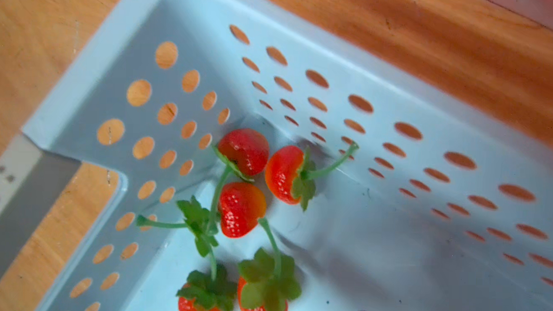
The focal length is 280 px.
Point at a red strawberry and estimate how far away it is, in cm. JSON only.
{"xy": [243, 204], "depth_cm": 13.4}
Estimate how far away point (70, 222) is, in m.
0.17
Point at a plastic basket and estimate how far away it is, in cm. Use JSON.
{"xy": [523, 276], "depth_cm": 11.8}
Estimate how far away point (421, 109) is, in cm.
6.9
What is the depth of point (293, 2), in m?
0.18
